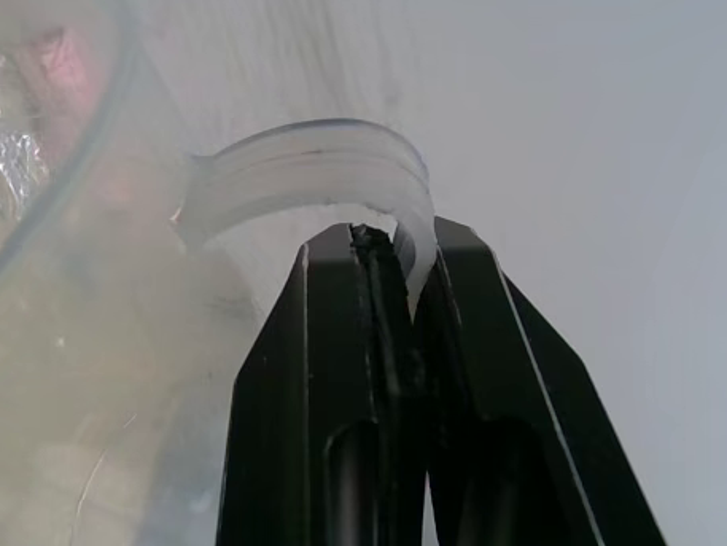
<question>What's the z-distance of the spot at pixel column 361, row 293 from the camera? Round it. Spell it out.</question>
<answer>seven centimetres</answer>
<question>Quick one: depth of the spot at pixel column 552, row 343? Round it. Spell it out.</question>
<answer>seven centimetres</answer>
<question>Range to the spot at pixel column 342, row 335? Round it. Spell it out.</question>
<answer>seven centimetres</answer>
<question>how far away is the spot at pixel column 323, row 77 from the spot at pixel column 342, row 335
Round it. Spell it out.</question>
<answer>sixty-three centimetres</answer>
